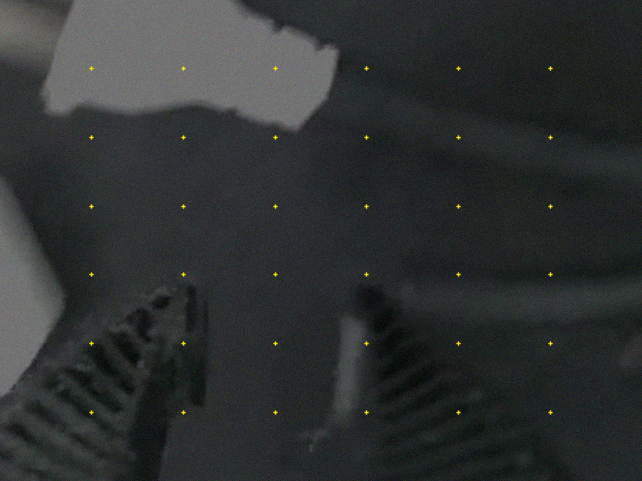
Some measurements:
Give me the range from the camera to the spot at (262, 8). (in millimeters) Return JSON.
{"value_mm": 142}
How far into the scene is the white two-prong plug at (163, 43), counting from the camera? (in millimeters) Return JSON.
{"value_mm": 142}
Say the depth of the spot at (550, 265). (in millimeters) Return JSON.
{"value_mm": 157}
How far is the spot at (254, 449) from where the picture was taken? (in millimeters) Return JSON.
{"value_mm": 173}
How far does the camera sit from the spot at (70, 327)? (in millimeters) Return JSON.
{"value_mm": 164}
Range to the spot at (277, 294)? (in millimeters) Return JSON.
{"value_mm": 161}
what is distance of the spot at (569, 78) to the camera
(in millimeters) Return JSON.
{"value_mm": 145}
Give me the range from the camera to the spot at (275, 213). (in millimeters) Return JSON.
{"value_mm": 155}
